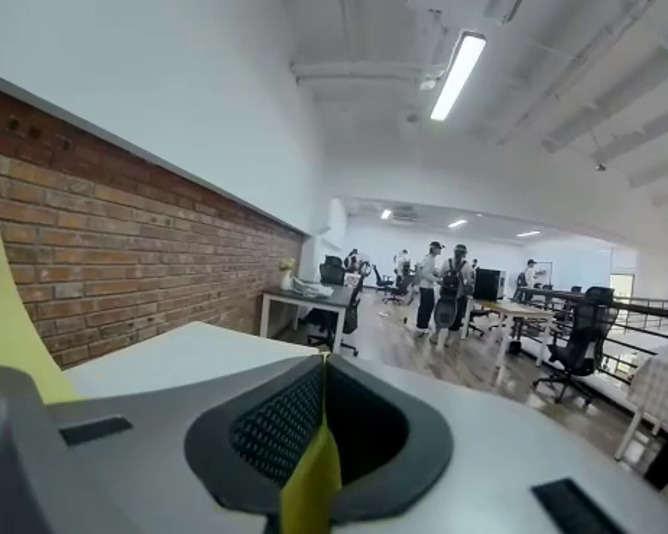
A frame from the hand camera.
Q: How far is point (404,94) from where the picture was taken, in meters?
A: 2.03 meters
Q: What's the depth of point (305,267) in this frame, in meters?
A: 3.37 meters
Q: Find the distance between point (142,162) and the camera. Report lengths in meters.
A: 0.65 meters
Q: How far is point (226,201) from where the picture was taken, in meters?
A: 1.30 meters
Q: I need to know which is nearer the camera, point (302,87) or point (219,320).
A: Point (219,320)
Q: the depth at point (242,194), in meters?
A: 1.24 meters
